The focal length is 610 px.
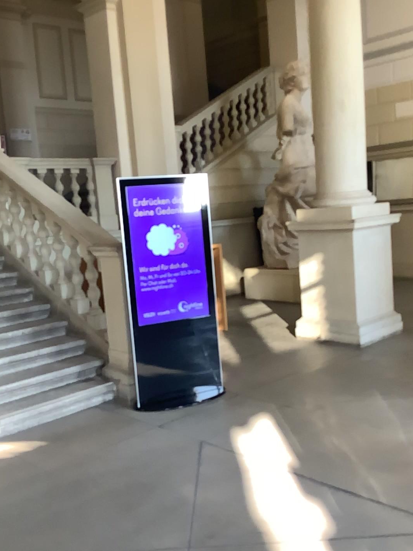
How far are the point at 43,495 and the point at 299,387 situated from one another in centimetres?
227

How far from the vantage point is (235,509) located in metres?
3.09

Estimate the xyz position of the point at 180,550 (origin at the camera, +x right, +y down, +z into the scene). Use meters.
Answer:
(-0.12, 1.24, 2.77)

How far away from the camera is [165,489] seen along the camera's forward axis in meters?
3.38

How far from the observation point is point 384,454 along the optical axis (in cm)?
359

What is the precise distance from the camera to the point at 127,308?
4911 mm

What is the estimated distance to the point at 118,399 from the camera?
497 centimetres

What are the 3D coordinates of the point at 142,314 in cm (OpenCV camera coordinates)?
(-51, 31, 486)

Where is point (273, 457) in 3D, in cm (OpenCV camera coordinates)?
(40, 110, 368)

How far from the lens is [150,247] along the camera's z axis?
4874mm

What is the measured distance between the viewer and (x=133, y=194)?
16.0 ft

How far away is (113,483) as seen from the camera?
11.5ft

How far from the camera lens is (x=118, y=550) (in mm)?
2814

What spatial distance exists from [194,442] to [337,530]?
4.52 ft
